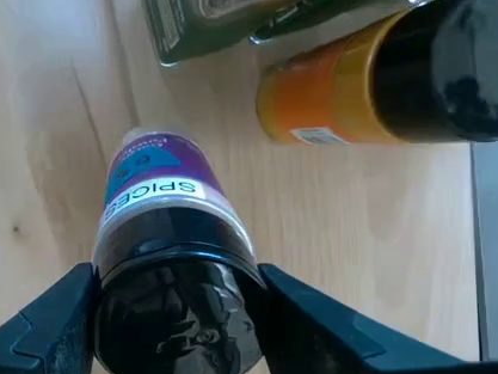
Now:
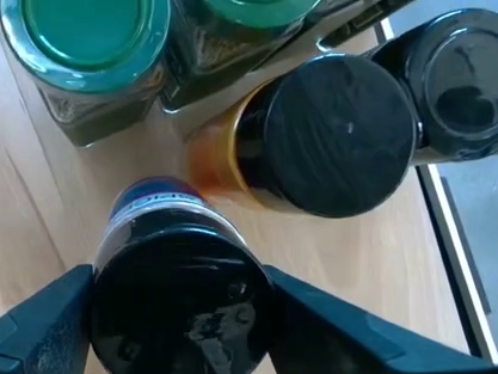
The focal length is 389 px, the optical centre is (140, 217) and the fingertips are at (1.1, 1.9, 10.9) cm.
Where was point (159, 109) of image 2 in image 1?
[247, 37]
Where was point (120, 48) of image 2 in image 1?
out of view
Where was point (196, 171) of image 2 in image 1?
[278, 104]
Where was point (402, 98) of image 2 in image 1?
out of view
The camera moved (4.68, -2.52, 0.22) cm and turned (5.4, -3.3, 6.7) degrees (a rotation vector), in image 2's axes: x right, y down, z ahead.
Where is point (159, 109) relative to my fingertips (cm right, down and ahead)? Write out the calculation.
Same point in image 1: (247, 37)
Lens distortion: small
Without the rotation = (247, 37) rotated by (-5.4, 3.3, -6.7) degrees = (247, 65)
Parallax in x = 247 - 159 = 88 px
Pixels from centre = 247 - 140 = 107 px
Depth = (focal length * move right - pixels from centre * move ahead) / parallax = (389 * 4.68 - 107 * 0.22) / 88 = (1820.52 - 23.54) / 88 = 1796.98 / 88 = 20.4 cm
Right of the camera = (x - centre x) * depth / focal length = (159 - 140) * 20.4 / 389 = 1.0 cm
Down from the camera = (y - centre y) * depth / focal length = (109 - 217) * 20.4 / 389 = -5.7 cm
From the fingertips = (right, down, depth) - fingertips = (1.0, -5.7, 20.4) - (1.1, 1.9, 10.9) = (-0.1, -7.6, 9.5) cm
If I closed now, would that point be between the fingertips? no
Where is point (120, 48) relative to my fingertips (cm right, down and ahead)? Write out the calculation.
Same point in image 1: out of view, so can't triangulate
Estimated depth ≈ 10.0 cm
Right of the camera = (x - centre x) * depth / focal length = (120 - 140) * 10.0 / 389 = -0.5 cm
Down from the camera = (y - centre y) * depth / focal length = (48 - 217) * 10.0 / 389 = -4.3 cm
From the fingertips = (right, down, depth) - fingertips = (-0.5, -4.3, 10.0) - (1.1, 1.9, 10.9) = (-1.6, -6.2, -0.9) cm
If I closed now, would that point be between the fingertips? no
